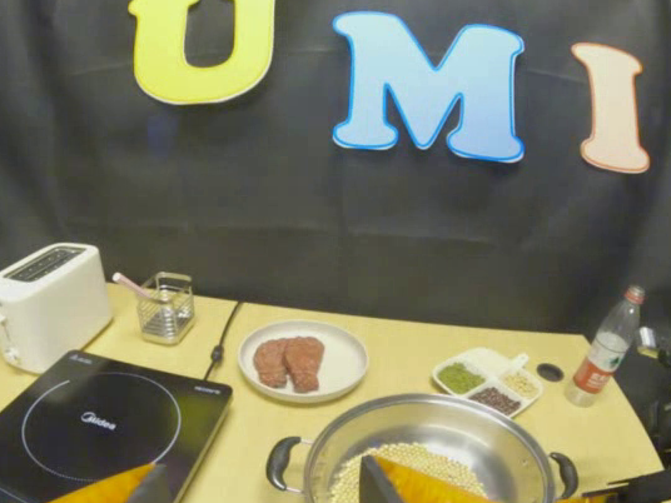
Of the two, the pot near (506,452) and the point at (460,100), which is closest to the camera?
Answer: Pretty sure it's the pot near (506,452).
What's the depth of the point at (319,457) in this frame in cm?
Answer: 30.4 cm.
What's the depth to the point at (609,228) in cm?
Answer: 60.8 cm from the camera.
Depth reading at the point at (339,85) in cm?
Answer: It's about 53.9 cm away.
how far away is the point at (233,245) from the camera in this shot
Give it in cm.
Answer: 63.2 cm, roughly.
